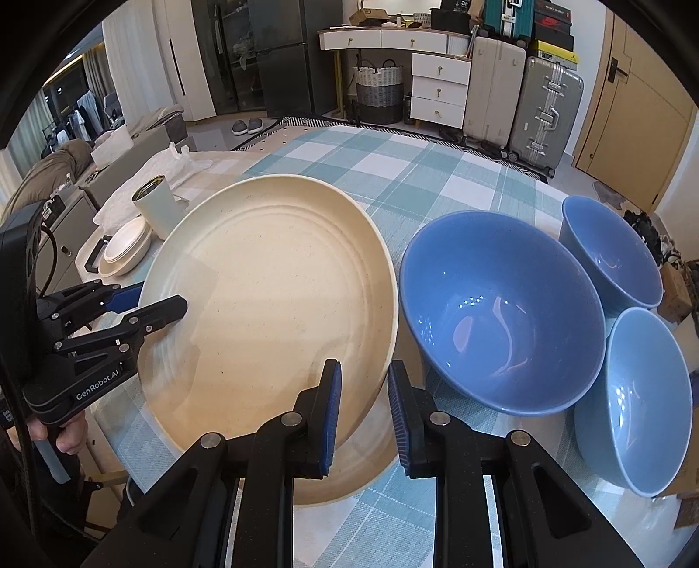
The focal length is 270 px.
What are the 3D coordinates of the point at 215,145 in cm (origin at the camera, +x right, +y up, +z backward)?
(-115.0, 122.8, -159.5)

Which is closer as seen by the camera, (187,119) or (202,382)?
(202,382)

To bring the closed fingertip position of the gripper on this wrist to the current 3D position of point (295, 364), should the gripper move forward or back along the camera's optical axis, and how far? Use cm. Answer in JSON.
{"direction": "forward", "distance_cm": 1.9}

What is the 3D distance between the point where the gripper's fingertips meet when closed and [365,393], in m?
0.010

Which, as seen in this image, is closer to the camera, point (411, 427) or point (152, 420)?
point (411, 427)

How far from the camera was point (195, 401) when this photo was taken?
0.476 ft

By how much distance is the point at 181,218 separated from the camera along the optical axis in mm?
467

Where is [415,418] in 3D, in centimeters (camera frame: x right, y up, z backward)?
(1.6, -3.6, -7.7)

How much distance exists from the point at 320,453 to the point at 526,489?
0.056m

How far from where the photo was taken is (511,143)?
1.213m

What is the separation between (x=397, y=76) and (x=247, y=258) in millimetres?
1829

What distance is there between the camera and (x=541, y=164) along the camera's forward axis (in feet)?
3.903

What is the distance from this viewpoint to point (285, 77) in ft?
4.576

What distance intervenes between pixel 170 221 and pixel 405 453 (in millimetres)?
585

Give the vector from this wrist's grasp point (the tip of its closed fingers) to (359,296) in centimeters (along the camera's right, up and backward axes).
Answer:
(-0.3, 4.0, -2.0)

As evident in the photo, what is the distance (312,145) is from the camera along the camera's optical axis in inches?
17.87

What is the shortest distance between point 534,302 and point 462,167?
302 mm

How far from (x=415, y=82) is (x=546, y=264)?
1.643 metres

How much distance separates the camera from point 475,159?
420 millimetres

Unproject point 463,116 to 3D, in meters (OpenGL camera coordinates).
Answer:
(0.611, 1.123, -1.247)

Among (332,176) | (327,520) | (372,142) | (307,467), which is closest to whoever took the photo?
(307,467)

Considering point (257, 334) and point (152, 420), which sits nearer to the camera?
point (257, 334)

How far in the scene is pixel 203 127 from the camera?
1992 mm

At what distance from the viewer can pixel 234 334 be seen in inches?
6.37

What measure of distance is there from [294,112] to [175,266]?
2.116 meters

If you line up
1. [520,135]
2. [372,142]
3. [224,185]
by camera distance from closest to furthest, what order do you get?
[372,142] → [224,185] → [520,135]

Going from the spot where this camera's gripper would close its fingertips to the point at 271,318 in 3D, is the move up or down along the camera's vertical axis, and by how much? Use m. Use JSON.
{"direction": "up", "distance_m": 0.026}
